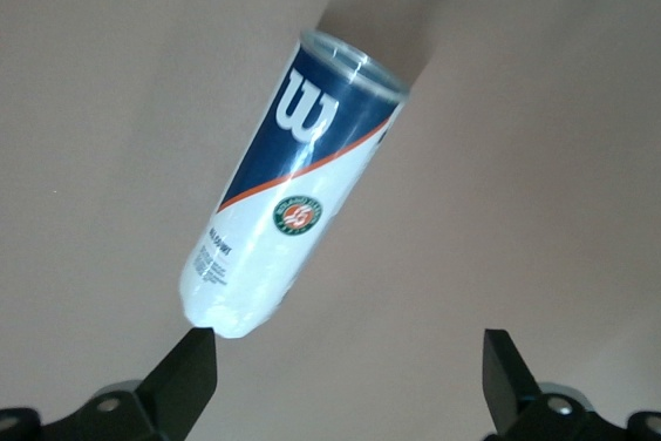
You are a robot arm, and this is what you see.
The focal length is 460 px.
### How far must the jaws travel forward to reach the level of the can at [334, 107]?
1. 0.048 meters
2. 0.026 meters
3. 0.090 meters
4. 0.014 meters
3. 0.090 meters

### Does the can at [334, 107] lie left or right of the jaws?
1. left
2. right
1. left

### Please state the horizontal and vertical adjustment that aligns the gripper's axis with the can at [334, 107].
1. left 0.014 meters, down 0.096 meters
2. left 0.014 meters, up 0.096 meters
2. left 0.014 meters, up 0.096 meters

